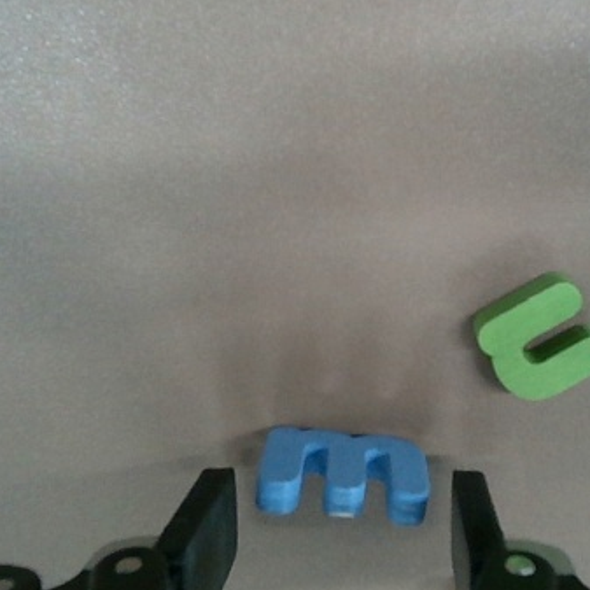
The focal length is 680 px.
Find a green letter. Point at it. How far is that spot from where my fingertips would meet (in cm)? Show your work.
Where the fingertips would meet: at (341, 530), depth ≈ 16.4 cm
Green letter: at (540, 337), depth ≈ 15.2 cm
Forward = object depth - fingertip depth = 15.2 - 16.4 = -1.2 cm
Right of the fingertips ≈ 4.5 cm
Down from the fingertips ≈ -4.8 cm
Total distance = sqrt(forward^2 + right^2 + down^2) = sqrt((-1.2)^2 + 4.5^2 + (-4.8)^2) = 6.7 cm
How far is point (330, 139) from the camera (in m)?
0.141
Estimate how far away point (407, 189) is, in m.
0.144
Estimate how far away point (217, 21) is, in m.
0.134
